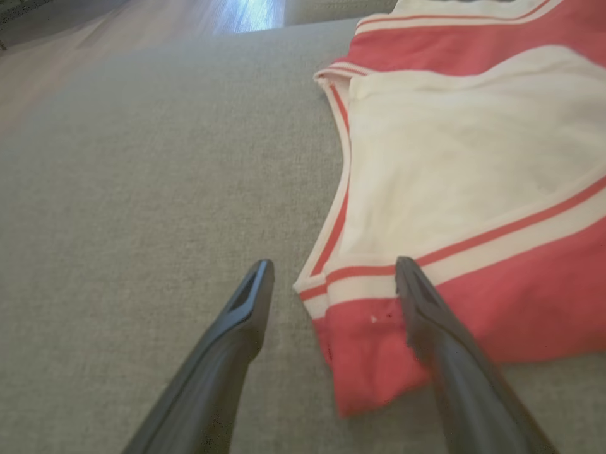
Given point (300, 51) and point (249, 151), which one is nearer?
point (249, 151)

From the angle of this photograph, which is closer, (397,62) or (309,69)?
(397,62)

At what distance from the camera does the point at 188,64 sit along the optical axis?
26.3 centimetres

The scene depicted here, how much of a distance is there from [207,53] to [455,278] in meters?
0.276

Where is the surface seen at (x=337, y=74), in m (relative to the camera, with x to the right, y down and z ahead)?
(0.021, -0.091, 0.186)

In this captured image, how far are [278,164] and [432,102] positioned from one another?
8.0cm

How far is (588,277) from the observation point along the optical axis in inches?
3.28

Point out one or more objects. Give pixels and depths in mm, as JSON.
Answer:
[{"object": "jersey", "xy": [559, 284], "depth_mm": 83}]

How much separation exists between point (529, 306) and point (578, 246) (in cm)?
2.9

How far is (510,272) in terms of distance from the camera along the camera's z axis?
0.090m

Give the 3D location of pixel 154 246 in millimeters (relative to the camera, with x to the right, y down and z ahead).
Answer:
(-66, 9, 143)

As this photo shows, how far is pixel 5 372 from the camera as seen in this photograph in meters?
0.123

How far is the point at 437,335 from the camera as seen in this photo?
0.235 ft

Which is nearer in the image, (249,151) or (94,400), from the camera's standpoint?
(94,400)

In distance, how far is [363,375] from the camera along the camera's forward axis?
8.5 cm

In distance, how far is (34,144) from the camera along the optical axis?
0.231 metres

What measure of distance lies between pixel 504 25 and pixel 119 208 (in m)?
0.269

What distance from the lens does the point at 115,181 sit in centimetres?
17.9
